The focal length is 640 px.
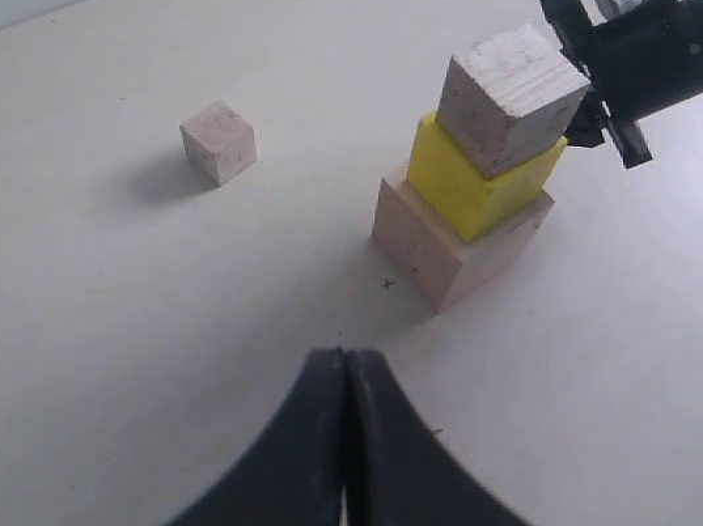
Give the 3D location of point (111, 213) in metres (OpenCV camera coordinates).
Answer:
(-0.178, -0.037, 0.479)

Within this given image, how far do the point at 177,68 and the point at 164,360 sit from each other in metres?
0.262

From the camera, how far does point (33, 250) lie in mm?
460

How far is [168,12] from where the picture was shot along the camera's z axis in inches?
22.75

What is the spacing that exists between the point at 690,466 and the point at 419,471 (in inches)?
16.43

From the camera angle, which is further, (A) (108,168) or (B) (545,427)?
(A) (108,168)

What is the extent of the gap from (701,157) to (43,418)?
535mm

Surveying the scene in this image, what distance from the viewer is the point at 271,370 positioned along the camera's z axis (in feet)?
1.419

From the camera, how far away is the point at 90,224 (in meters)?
0.473

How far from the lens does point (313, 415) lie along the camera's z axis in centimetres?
9.2

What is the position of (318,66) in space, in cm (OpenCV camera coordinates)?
(-2.9, -17.4, 56.2)

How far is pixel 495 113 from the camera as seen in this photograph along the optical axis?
309mm

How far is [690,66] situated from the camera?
33.3cm

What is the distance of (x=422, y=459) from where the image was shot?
82mm

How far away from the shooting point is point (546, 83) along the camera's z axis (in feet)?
1.030

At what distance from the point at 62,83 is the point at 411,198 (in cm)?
32.6

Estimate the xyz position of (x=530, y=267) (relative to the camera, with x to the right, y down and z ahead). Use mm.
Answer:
(134, 3, 484)

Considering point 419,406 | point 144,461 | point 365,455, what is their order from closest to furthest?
point 365,455
point 144,461
point 419,406

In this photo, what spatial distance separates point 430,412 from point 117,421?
0.198 metres

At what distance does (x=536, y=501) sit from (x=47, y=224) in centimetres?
38.2

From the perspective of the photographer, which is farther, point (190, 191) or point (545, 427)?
point (190, 191)

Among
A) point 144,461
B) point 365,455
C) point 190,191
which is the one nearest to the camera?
point 365,455

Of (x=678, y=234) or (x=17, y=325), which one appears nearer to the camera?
(x=17, y=325)
